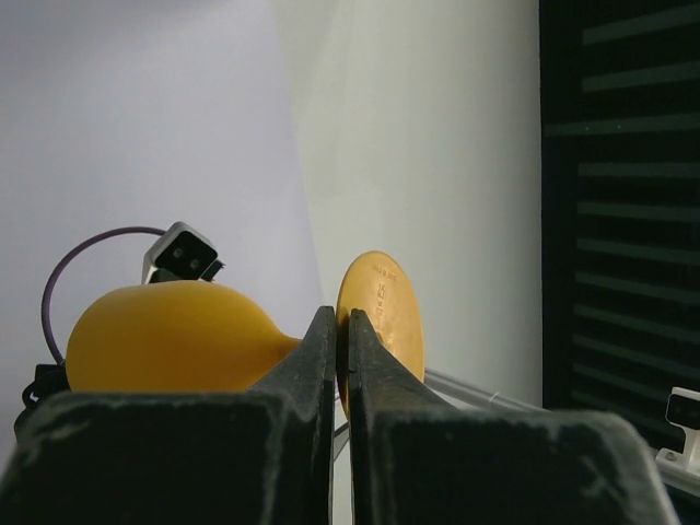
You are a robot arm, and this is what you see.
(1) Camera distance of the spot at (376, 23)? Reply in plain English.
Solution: Somewhere near 1070 mm.
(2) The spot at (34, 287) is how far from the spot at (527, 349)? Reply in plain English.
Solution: ~1827 mm
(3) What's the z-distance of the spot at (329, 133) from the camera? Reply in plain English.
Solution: The spot at (329, 133) sits about 1021 mm away.
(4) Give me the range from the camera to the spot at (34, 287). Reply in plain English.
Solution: It's about 627 mm away.
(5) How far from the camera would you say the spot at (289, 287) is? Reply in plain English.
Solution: I'd estimate 958 mm.
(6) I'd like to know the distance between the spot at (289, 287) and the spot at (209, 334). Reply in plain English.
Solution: 791 mm or so.
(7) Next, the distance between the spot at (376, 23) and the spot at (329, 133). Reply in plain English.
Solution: It's about 322 mm.
